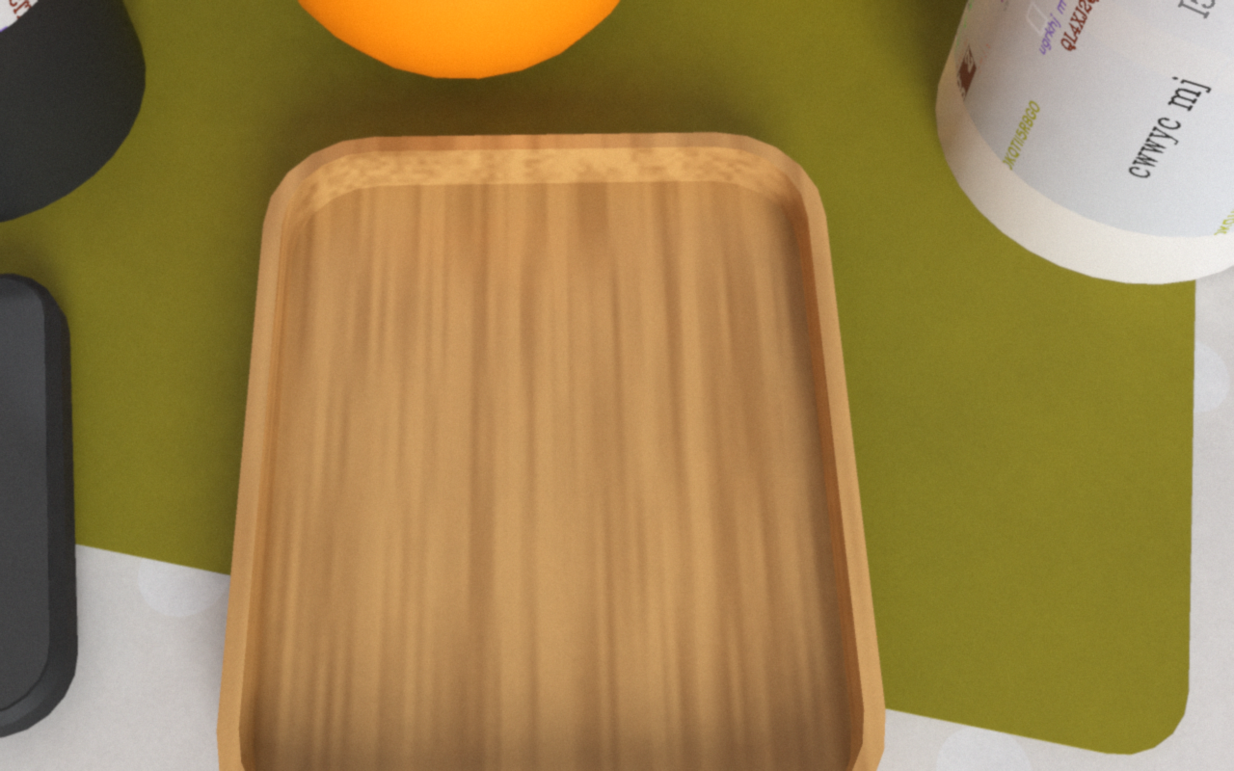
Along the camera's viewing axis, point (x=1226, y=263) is 24.4 cm out.
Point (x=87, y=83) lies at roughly 23.6 cm from the camera.
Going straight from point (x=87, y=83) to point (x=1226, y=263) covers 19.7 cm.
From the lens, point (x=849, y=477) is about 21.3 cm away.
